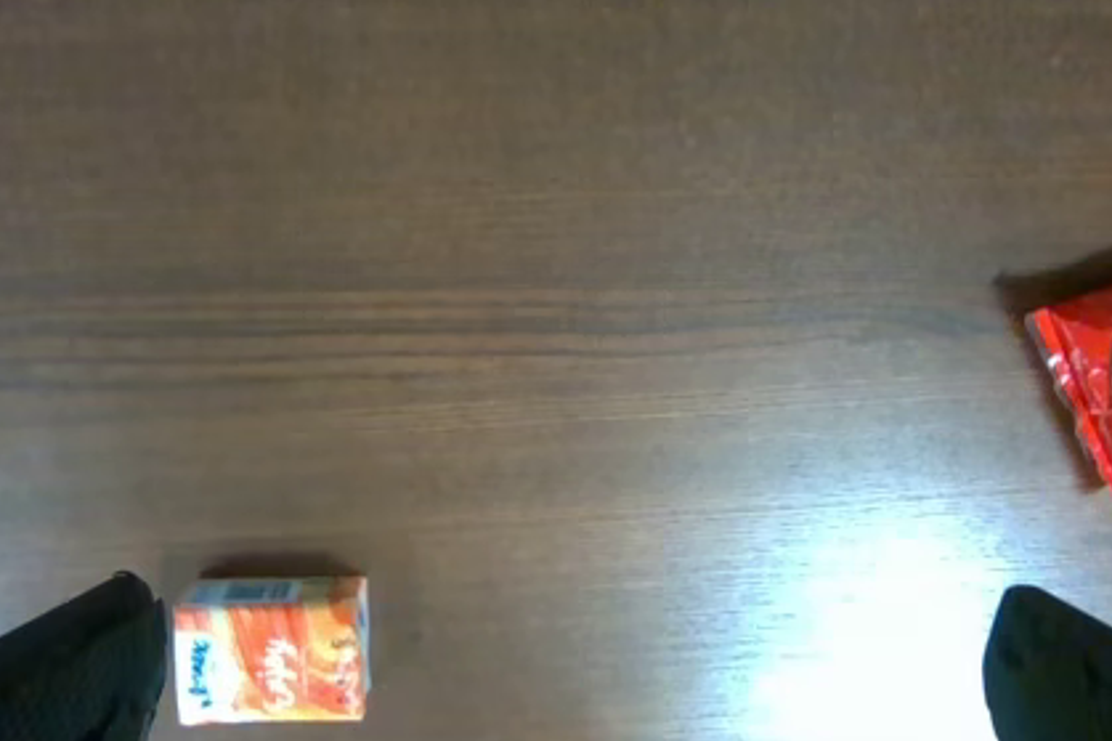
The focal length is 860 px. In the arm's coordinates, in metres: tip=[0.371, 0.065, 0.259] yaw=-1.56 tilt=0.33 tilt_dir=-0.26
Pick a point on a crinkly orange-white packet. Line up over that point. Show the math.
Crinkly orange-white packet: at (269, 633)
Spot straight below the gripper: (514, 328)
Gap right in the image ≈ -0.098 m
Gap up in the image ≈ -0.118 m
Image right, in the arm's axes = (cos(yaw), sin(yaw)) = (cos(-1.56), sin(-1.56)) = (0.011, -1.000)
Image up, in the arm's axes = (-sin(yaw), cos(yaw)) = (1.000, 0.011)
Move = gap right · image right + gap up · image up = -0.098 · (0.011, -1.000) + (-0.118) · (1.000, 0.011) = (-0.119, 0.097) m
Goal = tip + move = (0.371, 0.065) + (-0.119, 0.097) = (0.252, 0.162) m
Length of the move = √((-0.119)² + 0.097²) = 0.154 m
Lined up before the move (within 0.02 m)? 0.154 ≥ 0.02, so no
